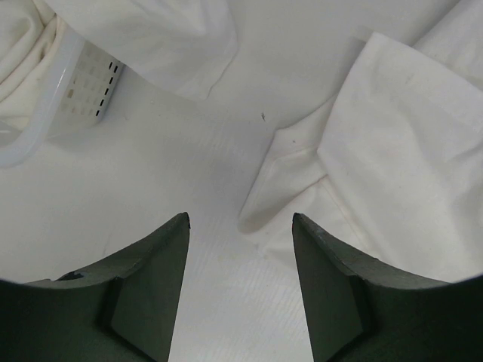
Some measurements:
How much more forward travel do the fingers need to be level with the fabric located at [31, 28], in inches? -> 4 inches
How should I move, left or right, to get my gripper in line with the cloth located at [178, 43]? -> left
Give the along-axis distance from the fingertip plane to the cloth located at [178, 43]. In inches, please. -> 5 inches
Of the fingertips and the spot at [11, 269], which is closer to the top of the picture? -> the fingertips
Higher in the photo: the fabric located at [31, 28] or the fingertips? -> the fabric located at [31, 28]
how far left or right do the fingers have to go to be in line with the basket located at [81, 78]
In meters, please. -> 0.11 meters left
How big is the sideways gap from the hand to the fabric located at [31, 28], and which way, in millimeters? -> 121 millimeters left
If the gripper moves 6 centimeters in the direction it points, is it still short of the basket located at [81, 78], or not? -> yes
